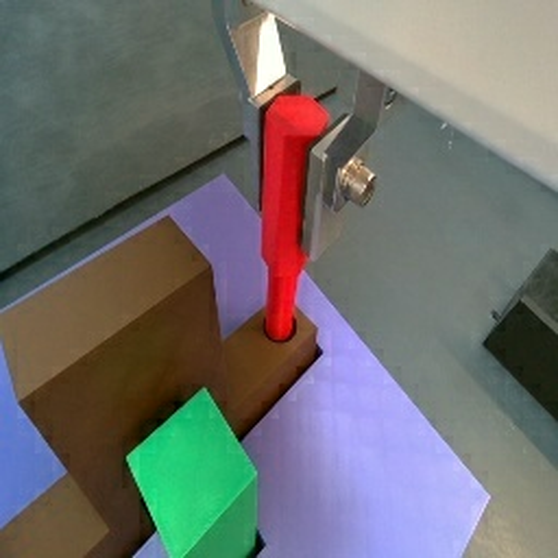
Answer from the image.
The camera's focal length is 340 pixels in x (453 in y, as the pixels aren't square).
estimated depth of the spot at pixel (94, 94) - 29.1 cm
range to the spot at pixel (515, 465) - 23.8 cm
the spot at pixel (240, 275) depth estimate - 22.3 cm
